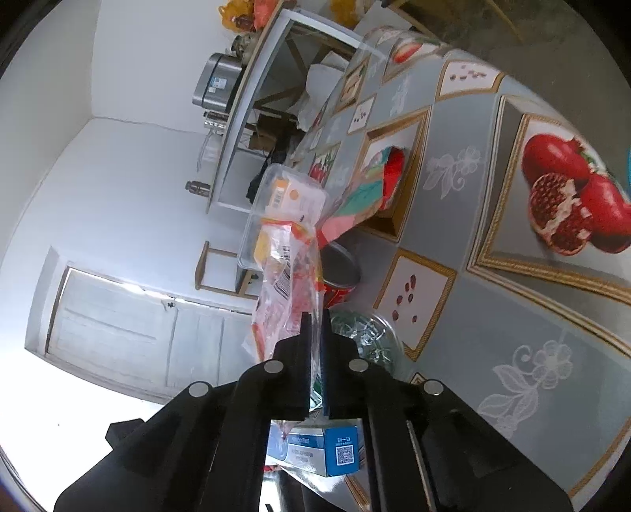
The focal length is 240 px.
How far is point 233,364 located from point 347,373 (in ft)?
6.634

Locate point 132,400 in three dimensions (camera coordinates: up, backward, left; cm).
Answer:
(-104.5, -119.5, 132.4)

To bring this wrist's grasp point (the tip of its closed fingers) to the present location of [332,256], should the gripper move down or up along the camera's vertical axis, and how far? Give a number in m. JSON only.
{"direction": "up", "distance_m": 0.040}

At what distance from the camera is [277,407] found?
0.219 feet

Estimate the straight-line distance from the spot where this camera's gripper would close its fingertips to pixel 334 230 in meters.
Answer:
0.065

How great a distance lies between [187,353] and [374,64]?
6.769 ft

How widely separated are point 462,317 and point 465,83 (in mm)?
193

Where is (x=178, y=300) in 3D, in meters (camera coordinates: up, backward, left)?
(-0.342, -1.807, 1.116)

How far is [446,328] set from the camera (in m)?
0.134

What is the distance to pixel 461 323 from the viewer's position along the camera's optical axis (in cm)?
12.4

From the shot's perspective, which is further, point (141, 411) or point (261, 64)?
point (141, 411)

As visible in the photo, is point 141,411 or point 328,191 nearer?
point 328,191

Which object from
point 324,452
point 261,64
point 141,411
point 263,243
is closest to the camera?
point 324,452

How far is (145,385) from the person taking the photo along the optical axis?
4.510 feet

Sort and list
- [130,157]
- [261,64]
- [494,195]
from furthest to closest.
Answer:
1. [130,157]
2. [261,64]
3. [494,195]

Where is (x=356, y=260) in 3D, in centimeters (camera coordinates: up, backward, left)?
(-0.1, -25.4, -4.7)

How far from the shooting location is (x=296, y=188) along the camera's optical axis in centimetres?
32.8

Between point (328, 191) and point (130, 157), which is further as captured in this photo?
point (130, 157)

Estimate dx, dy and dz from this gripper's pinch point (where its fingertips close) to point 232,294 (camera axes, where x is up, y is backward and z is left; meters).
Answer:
(-0.213, -1.519, 0.562)

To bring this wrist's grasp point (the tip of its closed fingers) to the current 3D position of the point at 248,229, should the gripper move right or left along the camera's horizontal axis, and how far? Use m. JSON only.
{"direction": "left", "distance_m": 0.094}

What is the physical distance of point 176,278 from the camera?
166.6 centimetres

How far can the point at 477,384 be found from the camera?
9.9 cm

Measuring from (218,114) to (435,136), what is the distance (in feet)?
4.340

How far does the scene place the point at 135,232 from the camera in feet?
5.268

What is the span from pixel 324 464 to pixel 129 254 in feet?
6.645

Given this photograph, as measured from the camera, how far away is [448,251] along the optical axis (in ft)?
0.481

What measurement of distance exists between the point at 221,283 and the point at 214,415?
72.93 inches
